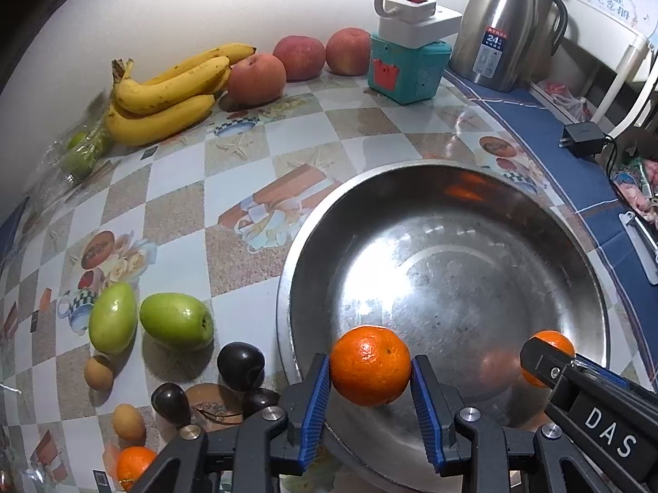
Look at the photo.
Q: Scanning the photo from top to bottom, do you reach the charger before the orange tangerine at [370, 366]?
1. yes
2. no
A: 1.
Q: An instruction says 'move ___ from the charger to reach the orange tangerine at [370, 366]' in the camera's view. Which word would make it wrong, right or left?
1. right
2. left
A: 1.
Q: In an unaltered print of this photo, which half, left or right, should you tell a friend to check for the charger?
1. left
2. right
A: 2.
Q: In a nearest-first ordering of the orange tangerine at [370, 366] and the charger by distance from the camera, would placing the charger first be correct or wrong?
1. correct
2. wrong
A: 2.
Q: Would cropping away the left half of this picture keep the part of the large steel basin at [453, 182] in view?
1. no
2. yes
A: 2.
